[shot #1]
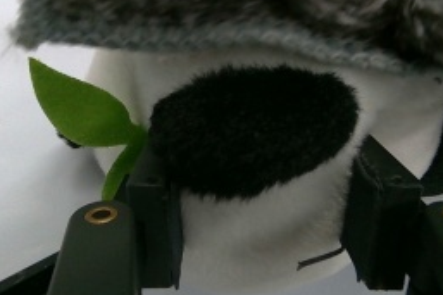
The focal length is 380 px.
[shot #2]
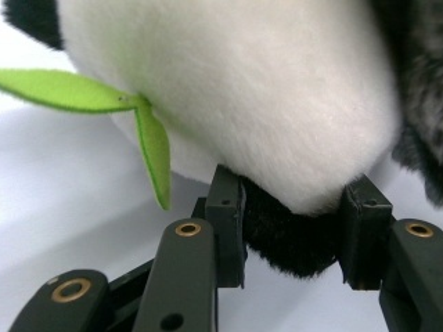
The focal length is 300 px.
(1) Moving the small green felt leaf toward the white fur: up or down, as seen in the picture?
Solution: up
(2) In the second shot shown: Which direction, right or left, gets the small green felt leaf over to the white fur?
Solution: right
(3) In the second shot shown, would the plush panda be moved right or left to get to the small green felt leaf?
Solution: left
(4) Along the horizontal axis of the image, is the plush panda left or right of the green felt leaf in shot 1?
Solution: right
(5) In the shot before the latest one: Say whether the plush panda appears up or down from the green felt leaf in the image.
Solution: up
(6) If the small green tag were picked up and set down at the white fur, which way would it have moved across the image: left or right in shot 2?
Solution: right
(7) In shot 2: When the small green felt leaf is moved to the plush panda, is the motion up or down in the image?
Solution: up
